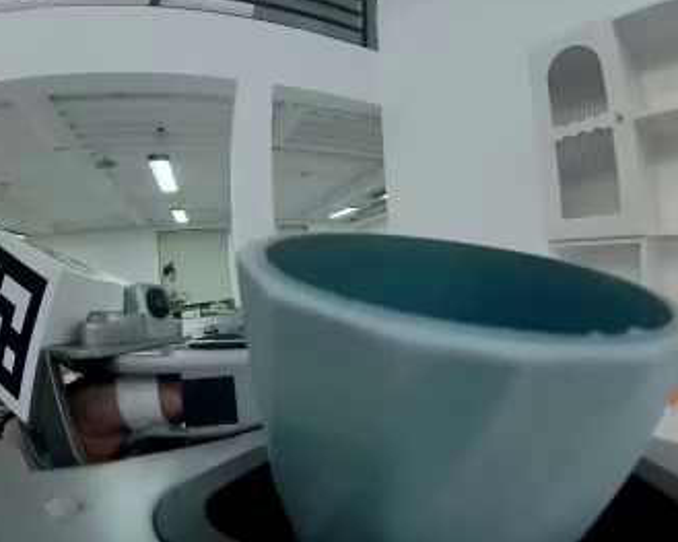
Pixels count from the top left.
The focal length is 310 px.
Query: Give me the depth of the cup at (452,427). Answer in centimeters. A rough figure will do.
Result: 4cm
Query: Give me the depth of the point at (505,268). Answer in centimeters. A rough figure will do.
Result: 10cm
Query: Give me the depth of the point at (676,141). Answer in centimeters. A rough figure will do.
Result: 48cm
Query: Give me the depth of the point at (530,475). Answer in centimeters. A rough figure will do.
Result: 4cm
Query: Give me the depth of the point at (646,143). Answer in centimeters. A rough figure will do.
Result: 53cm
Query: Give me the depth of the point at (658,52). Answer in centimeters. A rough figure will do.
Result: 46cm
